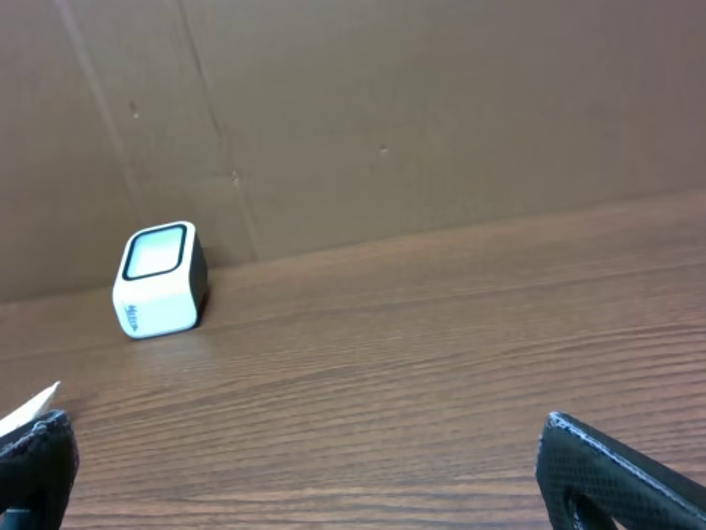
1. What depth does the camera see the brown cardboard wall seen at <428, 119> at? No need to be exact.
58 cm
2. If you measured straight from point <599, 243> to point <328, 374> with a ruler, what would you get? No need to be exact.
33 cm
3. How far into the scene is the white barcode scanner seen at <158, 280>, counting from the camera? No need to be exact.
50 cm
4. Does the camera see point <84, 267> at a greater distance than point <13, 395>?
yes
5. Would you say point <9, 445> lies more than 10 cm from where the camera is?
no
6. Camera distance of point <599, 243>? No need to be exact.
53 cm
